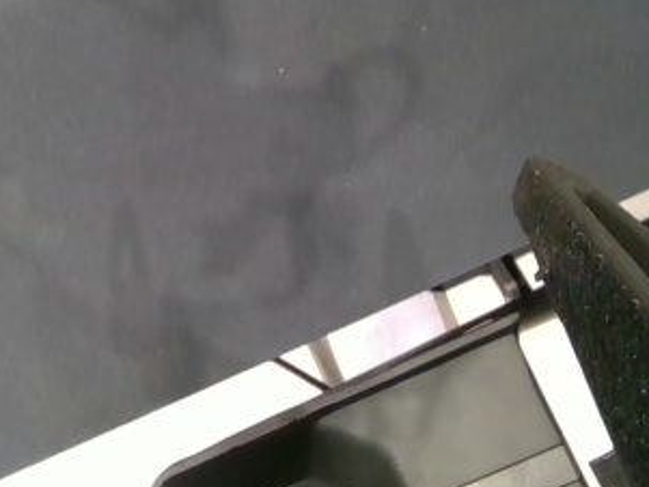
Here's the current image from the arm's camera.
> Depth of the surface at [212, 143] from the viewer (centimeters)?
Roughly 26 cm.
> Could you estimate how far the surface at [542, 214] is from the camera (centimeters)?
13 cm or so.
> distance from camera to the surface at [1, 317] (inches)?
It's about 10 in away.
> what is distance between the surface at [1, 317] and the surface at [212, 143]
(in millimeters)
It's about 111 mm.
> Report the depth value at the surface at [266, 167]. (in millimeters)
Roughly 268 mm.
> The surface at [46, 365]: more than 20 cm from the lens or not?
yes
